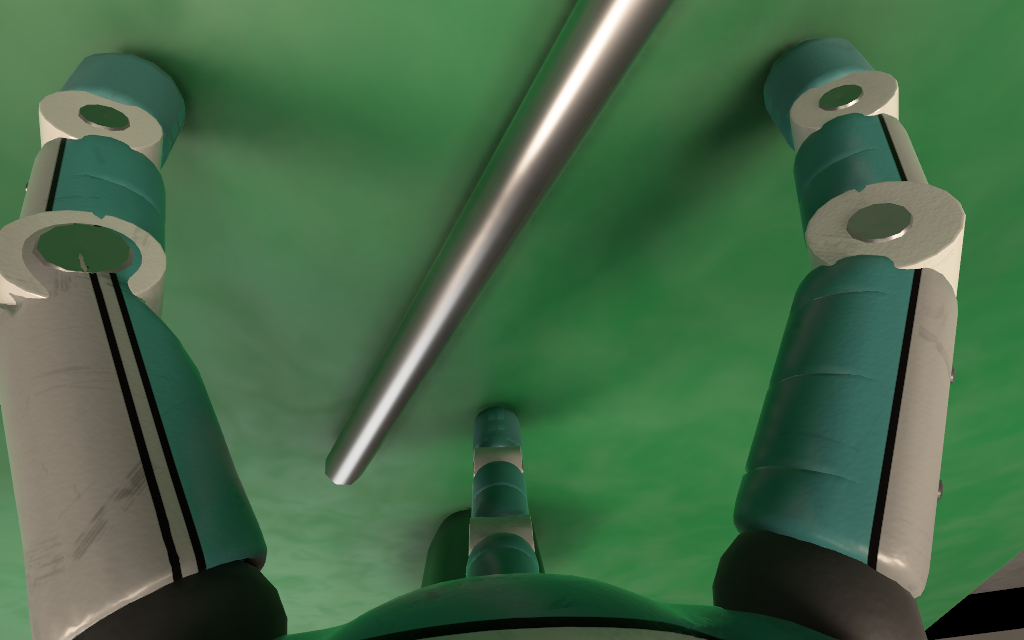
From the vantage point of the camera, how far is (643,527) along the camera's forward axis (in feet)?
0.915

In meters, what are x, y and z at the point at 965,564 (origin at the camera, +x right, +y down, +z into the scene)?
(0.338, 0.182, 0.360)

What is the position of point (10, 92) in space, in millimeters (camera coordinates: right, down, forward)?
(-107, -49, 103)

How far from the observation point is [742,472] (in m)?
0.240

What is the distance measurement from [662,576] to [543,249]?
0.298 m

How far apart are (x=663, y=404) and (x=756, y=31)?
134 millimetres

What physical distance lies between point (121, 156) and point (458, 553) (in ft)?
0.681

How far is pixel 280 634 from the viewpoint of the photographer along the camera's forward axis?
5.0cm

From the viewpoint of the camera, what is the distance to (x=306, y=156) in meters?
0.117

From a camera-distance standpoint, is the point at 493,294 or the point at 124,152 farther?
the point at 493,294

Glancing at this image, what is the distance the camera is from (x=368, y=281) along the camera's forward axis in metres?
0.144

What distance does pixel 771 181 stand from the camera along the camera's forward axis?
0.129 meters

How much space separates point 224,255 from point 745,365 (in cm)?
17.8

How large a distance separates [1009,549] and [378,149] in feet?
1.611

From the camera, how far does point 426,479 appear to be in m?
0.227

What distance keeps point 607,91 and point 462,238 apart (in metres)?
0.047

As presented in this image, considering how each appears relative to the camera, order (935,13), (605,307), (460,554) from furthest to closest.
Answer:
(460,554)
(605,307)
(935,13)

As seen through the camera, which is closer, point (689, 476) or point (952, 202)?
point (952, 202)

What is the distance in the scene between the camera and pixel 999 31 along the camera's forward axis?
0.107 m

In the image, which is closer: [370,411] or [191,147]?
[191,147]

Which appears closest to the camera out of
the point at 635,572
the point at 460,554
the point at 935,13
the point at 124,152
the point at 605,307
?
the point at 124,152

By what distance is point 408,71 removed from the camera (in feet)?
0.345

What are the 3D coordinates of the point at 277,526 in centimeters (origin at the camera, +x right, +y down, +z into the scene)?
(-12.2, 10.7, 25.1)
